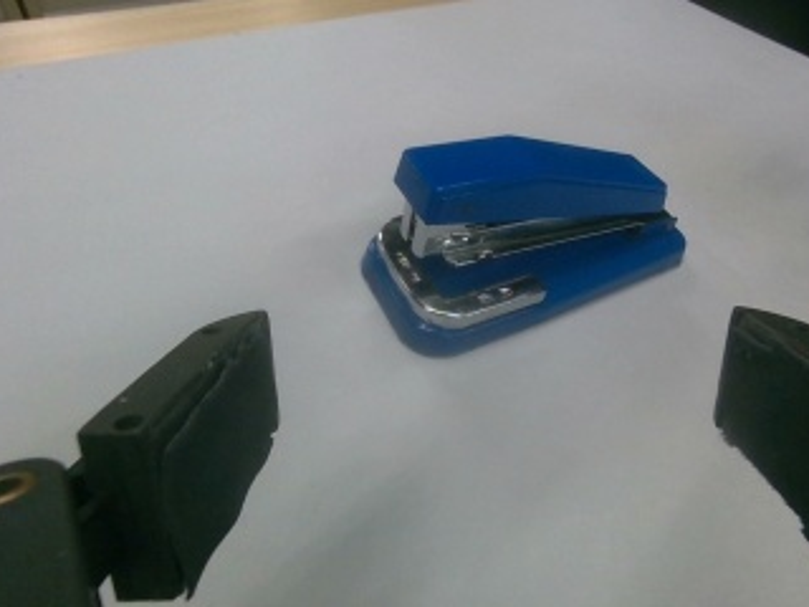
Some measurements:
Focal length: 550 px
Q: Width across the blue stapler located at [534, 226], please. (in millimetres) Just the number.
A: 70
Q: Compute the real length of the blue stapler located at [534, 226]. (in millimetres) Just the number.
A: 119
Q: Tell me the distance from the viewpoint to the blue stapler located at [534, 226]. (in millimetres) Just the number.
A: 199
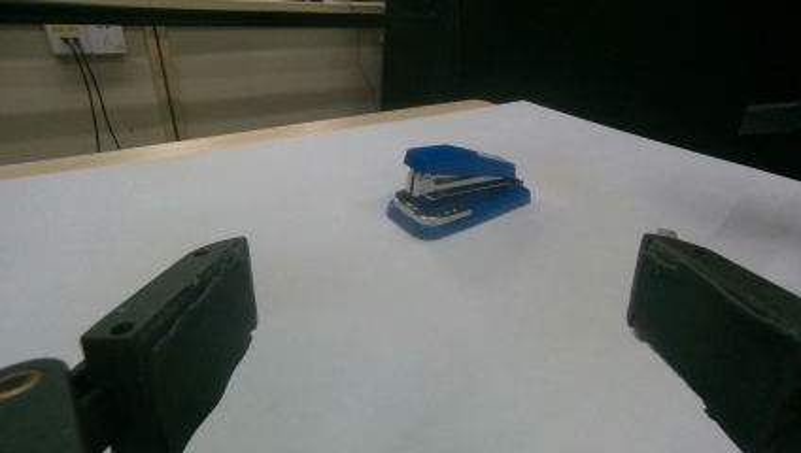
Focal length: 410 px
Q: Tell me the distance from the viewpoint to the blue stapler located at [463, 189]. (in millimetres) Just the number.
A: 335
